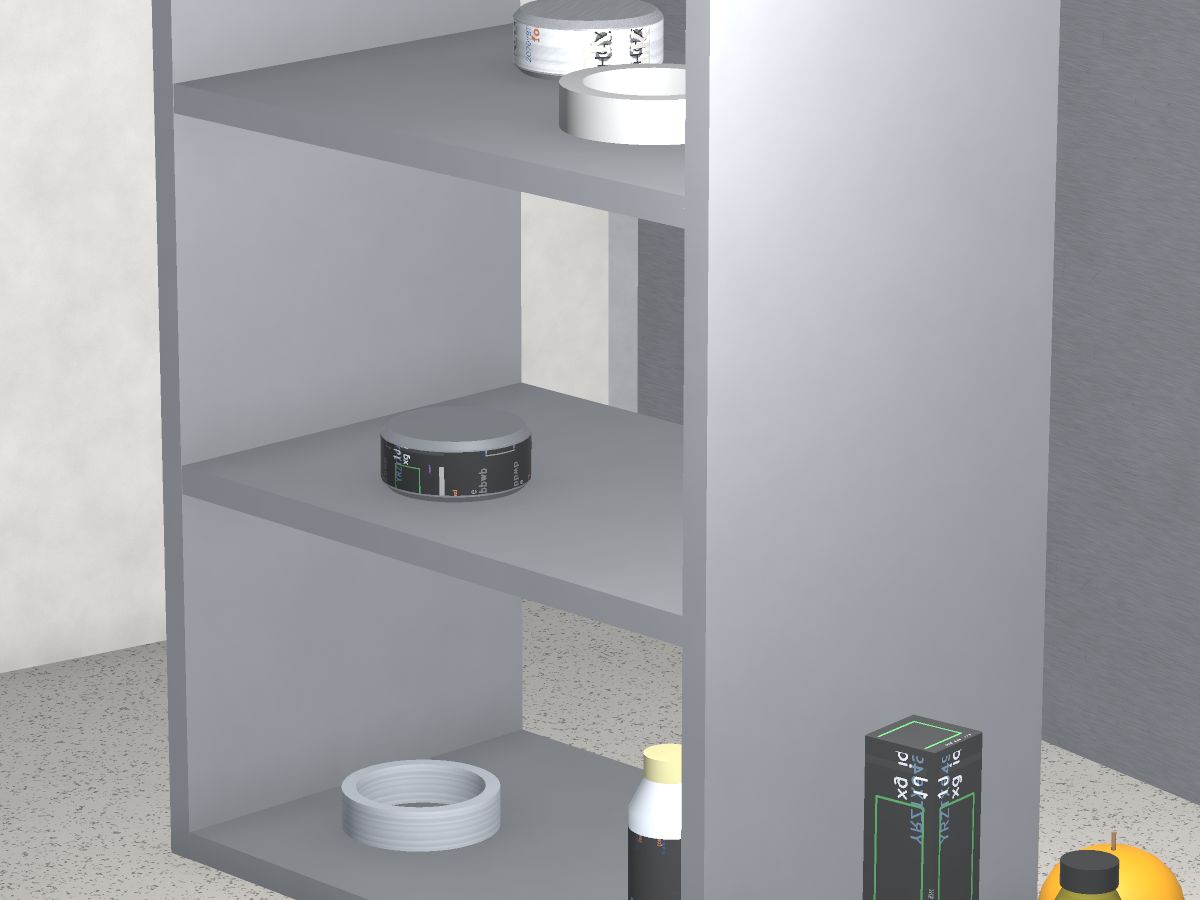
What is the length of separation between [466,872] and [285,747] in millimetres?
166

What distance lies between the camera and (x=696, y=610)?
2.593m

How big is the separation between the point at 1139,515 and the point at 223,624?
589 mm

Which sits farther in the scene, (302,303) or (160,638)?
(160,638)

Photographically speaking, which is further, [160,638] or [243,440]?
[160,638]

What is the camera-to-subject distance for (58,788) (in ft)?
10.042

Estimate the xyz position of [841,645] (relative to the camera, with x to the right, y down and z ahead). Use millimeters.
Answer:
(128, 104, 2669)

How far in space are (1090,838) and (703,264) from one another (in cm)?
59.2

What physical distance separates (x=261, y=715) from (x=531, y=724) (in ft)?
0.886

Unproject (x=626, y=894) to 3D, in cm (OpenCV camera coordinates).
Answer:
(1.5, 25.0, 283.8)

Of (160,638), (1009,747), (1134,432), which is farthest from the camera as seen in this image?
(160,638)

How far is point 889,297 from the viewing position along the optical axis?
264.2 centimetres

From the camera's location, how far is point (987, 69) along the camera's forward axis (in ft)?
8.734

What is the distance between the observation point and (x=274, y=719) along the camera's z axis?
296.7 cm

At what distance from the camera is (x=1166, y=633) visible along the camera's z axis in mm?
3114

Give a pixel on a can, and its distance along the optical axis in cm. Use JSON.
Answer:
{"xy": [584, 35], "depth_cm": 281.1}

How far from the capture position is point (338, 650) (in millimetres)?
2993

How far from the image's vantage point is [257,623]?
9.653 feet
